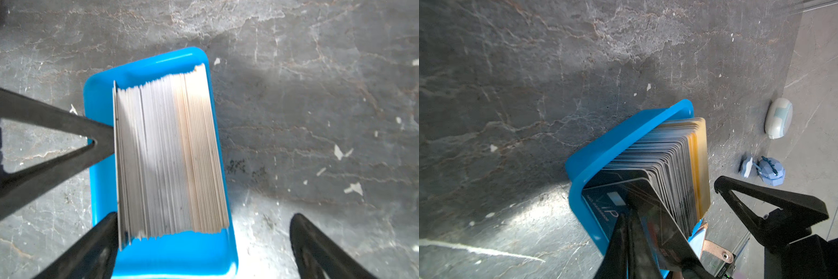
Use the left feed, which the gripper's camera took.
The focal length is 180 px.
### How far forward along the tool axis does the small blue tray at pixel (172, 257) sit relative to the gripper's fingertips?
0.6 cm.

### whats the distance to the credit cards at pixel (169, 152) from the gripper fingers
4.0 cm.

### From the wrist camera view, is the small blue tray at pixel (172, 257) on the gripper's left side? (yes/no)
Yes.

